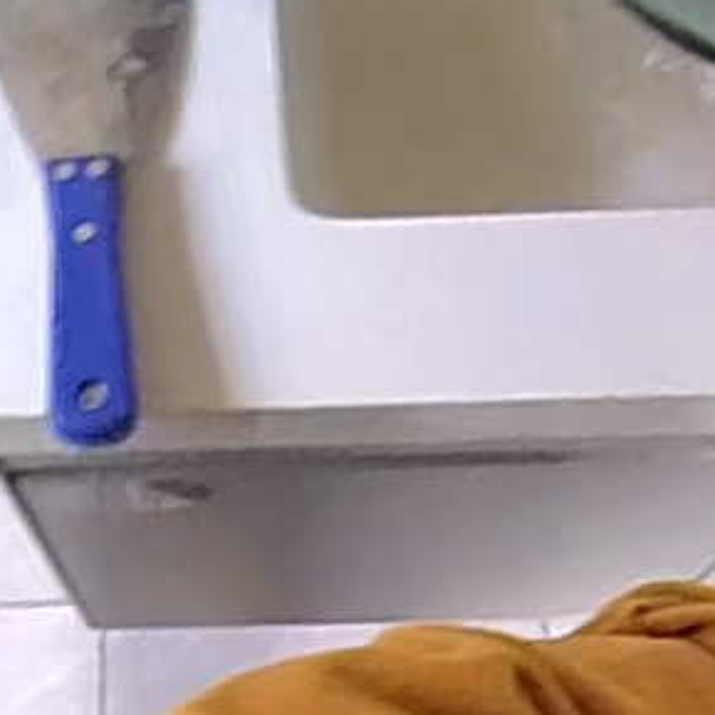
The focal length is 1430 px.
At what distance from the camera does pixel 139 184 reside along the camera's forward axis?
0.57 meters

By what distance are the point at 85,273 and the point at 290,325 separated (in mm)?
91

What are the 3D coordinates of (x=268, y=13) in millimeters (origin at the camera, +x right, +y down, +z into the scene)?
(-37, -146, 597)

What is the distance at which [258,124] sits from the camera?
58.0 centimetres

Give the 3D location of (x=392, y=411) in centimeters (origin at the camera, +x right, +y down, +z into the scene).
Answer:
(1.4, 2.2, 59.3)

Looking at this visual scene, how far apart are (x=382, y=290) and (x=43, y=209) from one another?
140 mm

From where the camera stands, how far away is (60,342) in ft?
1.70

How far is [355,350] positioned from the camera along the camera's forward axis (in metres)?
0.58

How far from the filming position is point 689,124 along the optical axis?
2.312 feet

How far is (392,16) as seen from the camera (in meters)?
0.71

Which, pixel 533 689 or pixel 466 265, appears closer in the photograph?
pixel 533 689

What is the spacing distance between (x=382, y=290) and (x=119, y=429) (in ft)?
0.43

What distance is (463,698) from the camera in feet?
0.91

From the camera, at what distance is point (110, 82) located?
57.9 cm

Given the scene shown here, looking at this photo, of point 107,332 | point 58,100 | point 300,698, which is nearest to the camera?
point 300,698

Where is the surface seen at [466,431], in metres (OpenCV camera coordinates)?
(0.044, 0.030, 0.602)

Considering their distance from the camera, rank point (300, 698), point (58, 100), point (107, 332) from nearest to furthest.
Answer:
1. point (300, 698)
2. point (107, 332)
3. point (58, 100)

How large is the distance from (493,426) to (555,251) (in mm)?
76

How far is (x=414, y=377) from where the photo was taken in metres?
0.58

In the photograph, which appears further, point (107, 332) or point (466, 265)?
point (466, 265)

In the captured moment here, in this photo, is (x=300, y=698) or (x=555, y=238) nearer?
(x=300, y=698)

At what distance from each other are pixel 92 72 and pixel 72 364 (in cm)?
14.0

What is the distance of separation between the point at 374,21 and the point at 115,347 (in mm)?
272
